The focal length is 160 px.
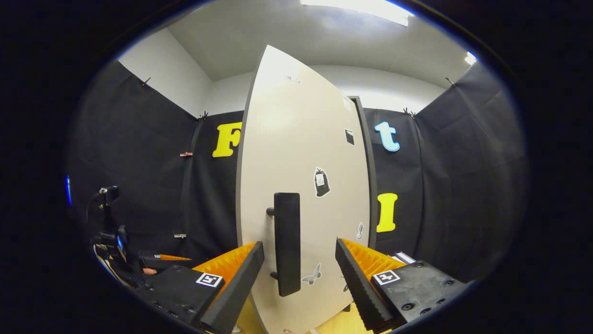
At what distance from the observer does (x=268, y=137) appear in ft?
0.60

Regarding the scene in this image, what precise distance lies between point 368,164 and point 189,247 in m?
1.16

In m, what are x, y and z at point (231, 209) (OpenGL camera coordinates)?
(-0.402, -0.296, -0.865)

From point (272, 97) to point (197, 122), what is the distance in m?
1.26

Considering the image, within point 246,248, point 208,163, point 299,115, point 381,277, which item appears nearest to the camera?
point 381,277

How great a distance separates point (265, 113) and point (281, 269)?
20.7cm

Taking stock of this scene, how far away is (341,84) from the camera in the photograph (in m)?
1.15

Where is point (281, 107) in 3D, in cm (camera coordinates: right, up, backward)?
(-2.2, 9.9, -21.0)

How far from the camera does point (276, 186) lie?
0.18 metres

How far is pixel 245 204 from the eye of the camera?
0.479 feet

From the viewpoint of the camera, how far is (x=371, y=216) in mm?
359

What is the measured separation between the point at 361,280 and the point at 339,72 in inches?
67.20

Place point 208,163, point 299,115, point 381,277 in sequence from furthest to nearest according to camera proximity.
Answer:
point 208,163 → point 299,115 → point 381,277

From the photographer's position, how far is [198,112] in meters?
1.24

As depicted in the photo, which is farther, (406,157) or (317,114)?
(406,157)

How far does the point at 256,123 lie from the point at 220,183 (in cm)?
88.9

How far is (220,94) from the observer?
129.5 centimetres

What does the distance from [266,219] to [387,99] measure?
1.39 meters

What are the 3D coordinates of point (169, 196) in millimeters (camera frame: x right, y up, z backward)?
(-866, -213, -769)

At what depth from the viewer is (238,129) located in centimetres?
101.6

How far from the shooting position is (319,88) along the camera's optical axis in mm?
305

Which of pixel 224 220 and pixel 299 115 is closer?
pixel 299 115
